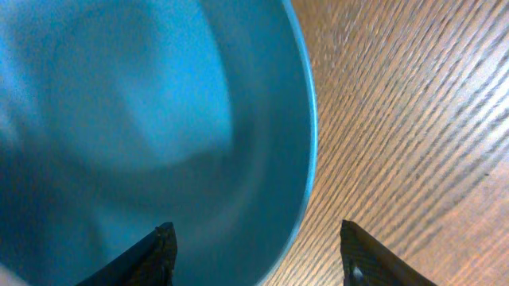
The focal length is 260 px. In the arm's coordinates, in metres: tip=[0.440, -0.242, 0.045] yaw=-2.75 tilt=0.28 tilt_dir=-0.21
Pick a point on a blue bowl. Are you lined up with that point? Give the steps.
Blue bowl: pixel (157, 108)
Going straight down, the gripper lands at: (268, 193)
Gap right in the image ≈ -0.066 m
Gap up in the image ≈ 0.038 m
Image right, in the arm's axes = (cos(yaw), sin(yaw)) = (cos(-2.75), sin(-2.75)) = (-0.924, -0.382)
Image up, in the arm's axes = (-sin(yaw), cos(yaw)) = (0.382, -0.924)
Move = gap right · image right + gap up · image up = -0.066 · (-0.924, -0.382) + 0.038 · (0.382, -0.924) = (0.075, -0.010) m
Goal = tip + move = (0.440, -0.242) + (0.075, -0.010) = (0.515, -0.252) m
Distance to move = √(0.075² + (-0.010)²) = 0.076 m
Lined up (within 0.02 m)? 0.076 ≥ 0.02, so no
